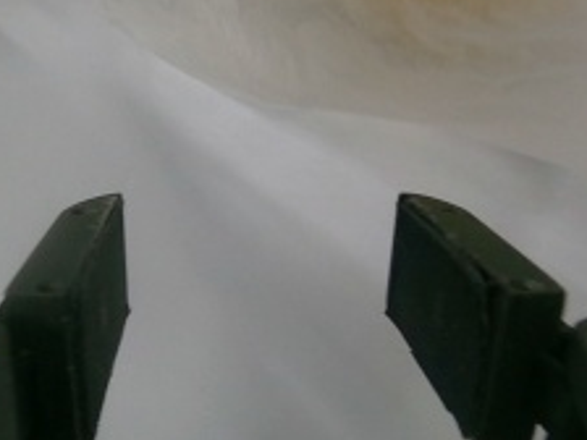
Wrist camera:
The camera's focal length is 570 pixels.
Operator: Who's closer to the camera, the surface at x=399, y=420 or the surface at x=48, y=365?
Robot: surface at x=48, y=365
Operator: Check if the surface at x=273, y=231 is closer to camera than the surface at x=192, y=428. Write 1 for yes and 0 for no.
Robot: 0
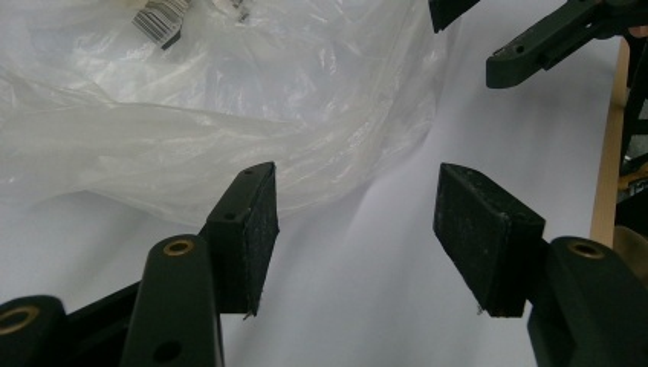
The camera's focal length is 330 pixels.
Operator: Who's closer to the camera, the surface at x=387, y=130 or the surface at x=373, y=314?
Robot: surface at x=373, y=314
Operator: Check if the surface at x=216, y=77 is closer to camera than the surface at x=324, y=25. Write 1 for yes and 0 for no.
Robot: 1
